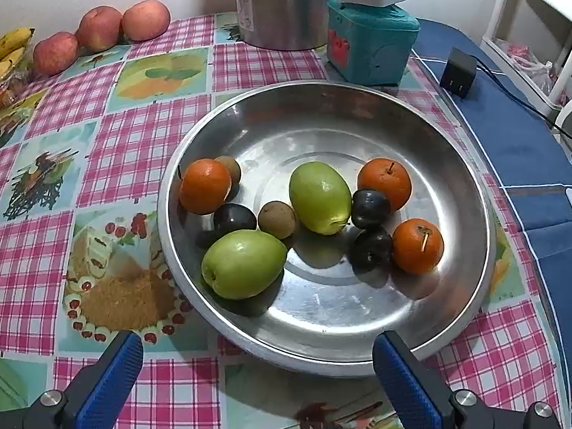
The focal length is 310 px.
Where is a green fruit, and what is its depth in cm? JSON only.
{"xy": [244, 260], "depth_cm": 16.3}
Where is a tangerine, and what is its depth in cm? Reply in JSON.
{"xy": [207, 180], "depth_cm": 18.2}
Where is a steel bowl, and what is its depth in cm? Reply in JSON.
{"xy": [320, 317], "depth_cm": 18.2}
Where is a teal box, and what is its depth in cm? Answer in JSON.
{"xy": [371, 41], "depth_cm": 22.7}
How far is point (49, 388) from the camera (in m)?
0.166
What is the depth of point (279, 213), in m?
0.191
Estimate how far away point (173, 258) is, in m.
0.171
